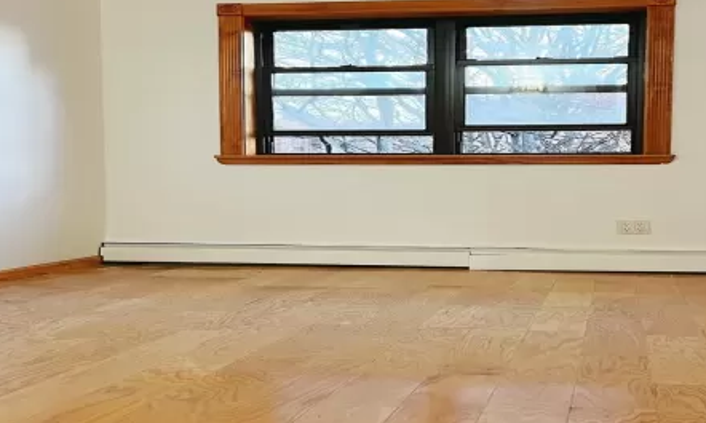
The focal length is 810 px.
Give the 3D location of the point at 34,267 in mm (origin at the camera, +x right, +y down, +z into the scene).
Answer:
(-1829, 320, 4925)

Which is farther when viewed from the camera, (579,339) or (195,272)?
(195,272)

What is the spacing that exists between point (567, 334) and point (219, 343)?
122 cm

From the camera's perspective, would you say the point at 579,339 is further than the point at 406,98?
No

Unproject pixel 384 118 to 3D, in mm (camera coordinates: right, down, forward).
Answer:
(205, -599, 5247)

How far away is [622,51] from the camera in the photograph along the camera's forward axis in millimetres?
4821

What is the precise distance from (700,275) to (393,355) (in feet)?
8.93

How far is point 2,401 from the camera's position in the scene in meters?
2.14

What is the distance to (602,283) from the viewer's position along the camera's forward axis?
4.28m

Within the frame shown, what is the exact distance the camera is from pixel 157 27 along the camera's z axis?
17.7 ft

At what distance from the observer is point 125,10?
17.9 ft

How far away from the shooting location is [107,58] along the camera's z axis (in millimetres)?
5505

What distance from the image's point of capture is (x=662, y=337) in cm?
278

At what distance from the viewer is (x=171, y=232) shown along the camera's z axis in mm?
5475

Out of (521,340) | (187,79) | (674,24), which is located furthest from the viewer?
(187,79)

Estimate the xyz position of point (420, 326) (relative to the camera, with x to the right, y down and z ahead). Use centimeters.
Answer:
(26, 44, 309)

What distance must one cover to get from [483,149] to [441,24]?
2.72 feet

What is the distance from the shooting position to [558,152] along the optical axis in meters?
4.95

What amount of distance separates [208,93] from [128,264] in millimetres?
1230

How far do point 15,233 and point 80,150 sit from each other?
757 millimetres

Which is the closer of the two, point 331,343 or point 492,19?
point 331,343

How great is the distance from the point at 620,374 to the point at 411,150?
10.2ft

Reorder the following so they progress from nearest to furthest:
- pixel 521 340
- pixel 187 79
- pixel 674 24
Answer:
pixel 521 340, pixel 674 24, pixel 187 79
